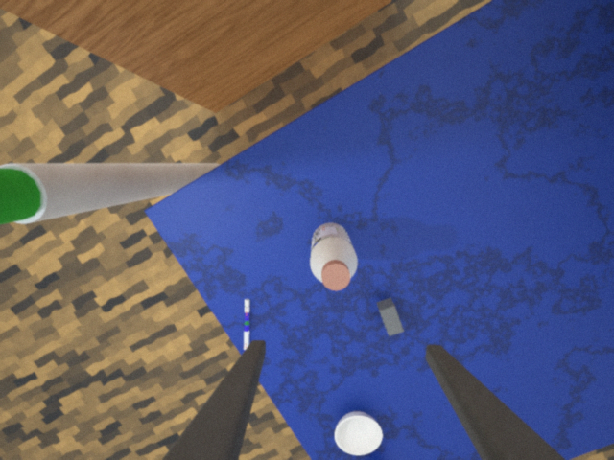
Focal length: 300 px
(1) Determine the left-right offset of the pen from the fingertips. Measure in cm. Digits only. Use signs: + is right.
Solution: -12.5
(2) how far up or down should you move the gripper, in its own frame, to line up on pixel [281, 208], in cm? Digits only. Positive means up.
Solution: 2.7
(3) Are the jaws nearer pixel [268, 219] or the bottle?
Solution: bottle
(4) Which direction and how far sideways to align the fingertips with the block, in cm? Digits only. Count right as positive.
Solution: 9.9
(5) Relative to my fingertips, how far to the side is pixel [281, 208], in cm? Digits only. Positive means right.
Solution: -6.6
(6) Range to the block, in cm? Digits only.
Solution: 46.0
